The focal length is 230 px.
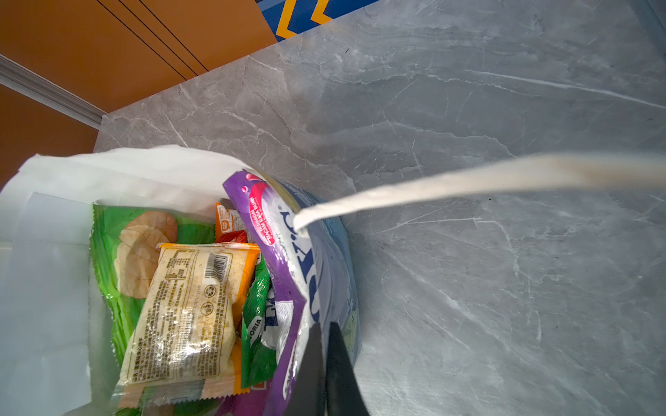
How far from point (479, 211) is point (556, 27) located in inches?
10.43

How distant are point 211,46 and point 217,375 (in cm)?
60.9

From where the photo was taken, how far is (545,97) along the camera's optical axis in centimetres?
29.8

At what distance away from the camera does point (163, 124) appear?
0.57 metres

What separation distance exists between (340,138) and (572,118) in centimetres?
29.3

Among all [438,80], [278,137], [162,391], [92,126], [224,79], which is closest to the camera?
[162,391]

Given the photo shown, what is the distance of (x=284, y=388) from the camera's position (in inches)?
4.42

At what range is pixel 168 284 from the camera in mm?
171

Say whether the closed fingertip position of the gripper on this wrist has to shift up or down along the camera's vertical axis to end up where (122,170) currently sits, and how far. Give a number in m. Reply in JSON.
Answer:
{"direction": "up", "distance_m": 0.072}

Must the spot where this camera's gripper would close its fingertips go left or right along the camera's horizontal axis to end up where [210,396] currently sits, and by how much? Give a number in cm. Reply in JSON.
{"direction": "left", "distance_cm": 7.5}

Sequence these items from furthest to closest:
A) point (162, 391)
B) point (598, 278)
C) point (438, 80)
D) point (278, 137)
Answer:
point (278, 137)
point (438, 80)
point (598, 278)
point (162, 391)

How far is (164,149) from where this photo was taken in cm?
15.7

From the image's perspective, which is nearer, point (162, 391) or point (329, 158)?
point (162, 391)

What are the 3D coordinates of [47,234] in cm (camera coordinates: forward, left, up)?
(16.3, 19.3, -2.2)

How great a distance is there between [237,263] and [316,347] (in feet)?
0.40

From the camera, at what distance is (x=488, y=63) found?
33.5cm

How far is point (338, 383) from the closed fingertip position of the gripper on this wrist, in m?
0.03

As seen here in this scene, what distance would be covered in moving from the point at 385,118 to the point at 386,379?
334mm

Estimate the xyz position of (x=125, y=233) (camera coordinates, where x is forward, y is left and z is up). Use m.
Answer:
(0.187, 0.159, -0.025)

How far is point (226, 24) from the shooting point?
491 millimetres

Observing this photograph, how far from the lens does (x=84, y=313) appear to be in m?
0.17

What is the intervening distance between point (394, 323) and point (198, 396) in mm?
217

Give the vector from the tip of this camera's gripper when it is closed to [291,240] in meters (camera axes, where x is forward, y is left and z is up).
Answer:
(0.023, 0.016, 0.032)

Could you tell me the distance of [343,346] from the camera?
79mm

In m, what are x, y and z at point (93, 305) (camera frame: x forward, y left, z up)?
(0.172, 0.170, -0.072)

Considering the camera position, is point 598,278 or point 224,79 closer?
point 598,278

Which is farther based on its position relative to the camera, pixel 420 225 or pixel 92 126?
pixel 92 126
